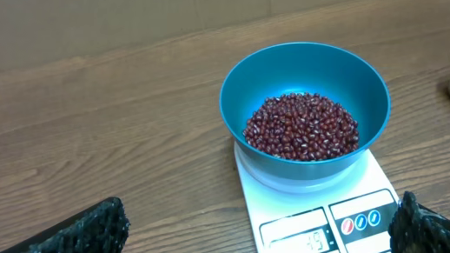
the blue bowl @ <297, 66> lateral offset from the gripper axis ... Right 4.1 cm.
fingertips to the white scale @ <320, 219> ... 20.6 cm.
the blue bowl @ <297, 66> forward offset from the jaw tips along the gripper's axis ... 27.4 cm.
